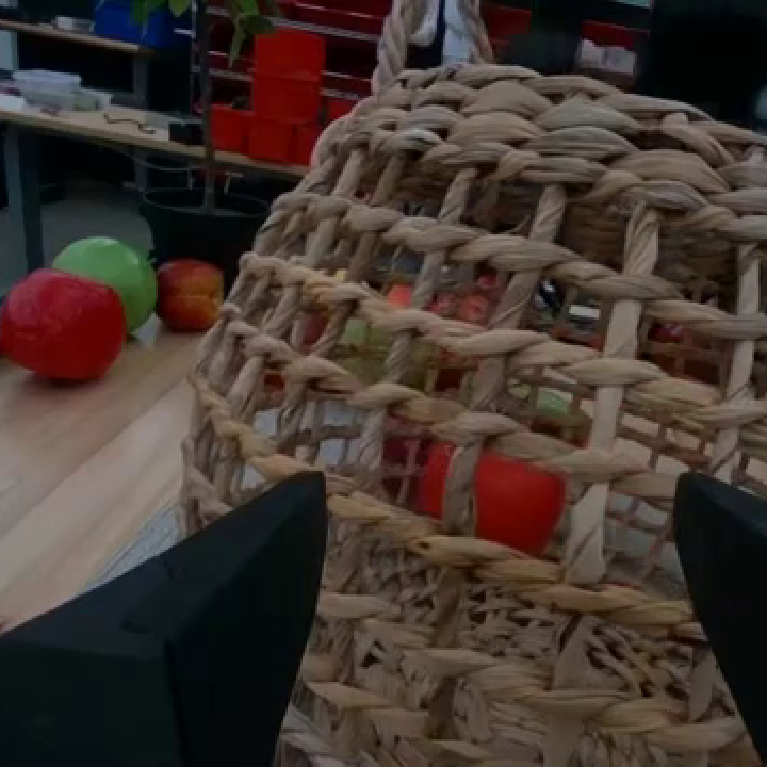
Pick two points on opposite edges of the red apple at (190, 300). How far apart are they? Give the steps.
Actual span ≈ 6.4 cm
Edges: (190, 260), (190, 331)
Apparent span = 331 - 260 = 71 px
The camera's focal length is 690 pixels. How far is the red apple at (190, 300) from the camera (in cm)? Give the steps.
Distance from the camera = focal length × actual span / apparent span = 690 × 6.4 / 71 = 62.2 cm
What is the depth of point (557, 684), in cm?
13.4
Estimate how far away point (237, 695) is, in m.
0.073
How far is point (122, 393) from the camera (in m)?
0.502
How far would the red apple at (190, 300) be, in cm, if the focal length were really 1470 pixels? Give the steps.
Distance from the camera = focal length × actual span / apparent span = 1470 × 6.4 / 71 = 132.5 cm
